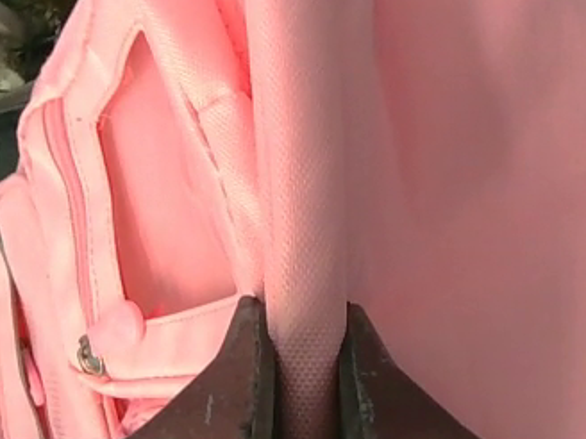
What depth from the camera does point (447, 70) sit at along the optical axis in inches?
6.79

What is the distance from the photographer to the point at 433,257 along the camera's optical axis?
165mm

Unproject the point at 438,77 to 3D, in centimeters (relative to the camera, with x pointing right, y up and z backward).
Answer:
(3.6, 3.5, -17.1)

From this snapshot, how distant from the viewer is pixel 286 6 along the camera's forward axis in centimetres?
12.2

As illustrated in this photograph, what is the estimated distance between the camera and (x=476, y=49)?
6.98 inches

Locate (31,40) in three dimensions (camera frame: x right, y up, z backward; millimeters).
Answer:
(-166, 114, -443)

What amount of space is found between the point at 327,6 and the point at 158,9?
5.1cm

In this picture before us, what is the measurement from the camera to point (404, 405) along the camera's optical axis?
91 millimetres

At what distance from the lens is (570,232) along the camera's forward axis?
181mm

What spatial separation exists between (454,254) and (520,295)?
21mm

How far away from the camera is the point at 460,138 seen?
0.570 ft

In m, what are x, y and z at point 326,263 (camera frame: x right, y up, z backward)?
(0.006, -0.007, -0.117)

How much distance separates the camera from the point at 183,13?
0.513 feet

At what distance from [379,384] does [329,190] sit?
37mm

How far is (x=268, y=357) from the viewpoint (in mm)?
107
